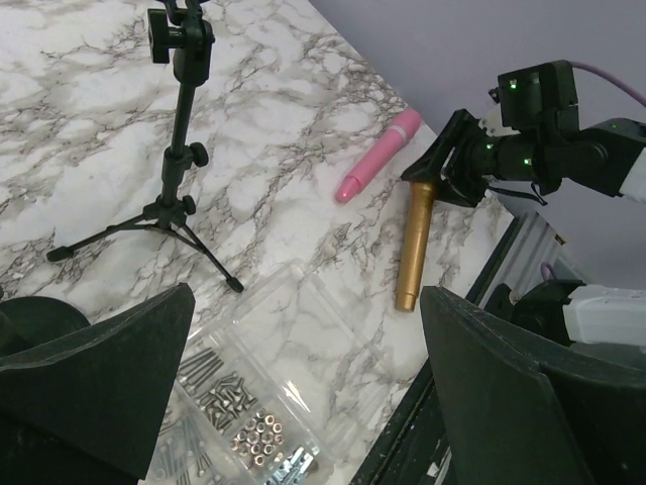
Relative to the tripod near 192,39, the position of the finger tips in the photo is lower.
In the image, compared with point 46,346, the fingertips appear higher.
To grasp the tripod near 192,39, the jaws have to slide left.
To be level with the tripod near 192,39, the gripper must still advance 15.7 centimeters.
